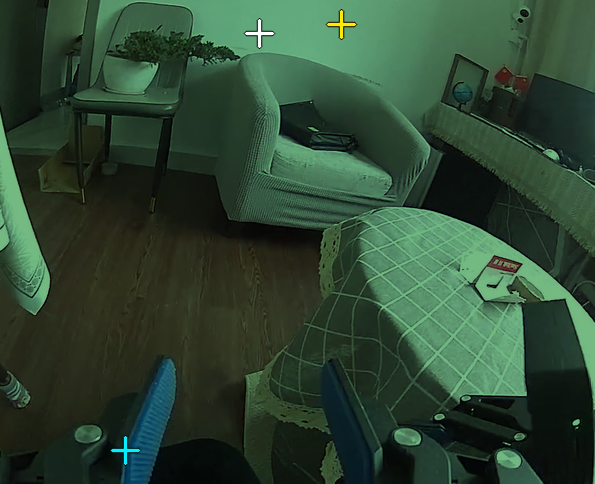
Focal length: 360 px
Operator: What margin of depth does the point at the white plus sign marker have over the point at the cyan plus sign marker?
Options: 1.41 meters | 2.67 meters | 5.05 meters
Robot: 1.41 meters
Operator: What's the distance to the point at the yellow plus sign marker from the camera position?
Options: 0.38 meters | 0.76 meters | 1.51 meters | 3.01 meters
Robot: 1.51 meters
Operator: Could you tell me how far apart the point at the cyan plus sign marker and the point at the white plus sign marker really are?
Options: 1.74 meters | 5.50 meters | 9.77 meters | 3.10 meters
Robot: 1.74 meters
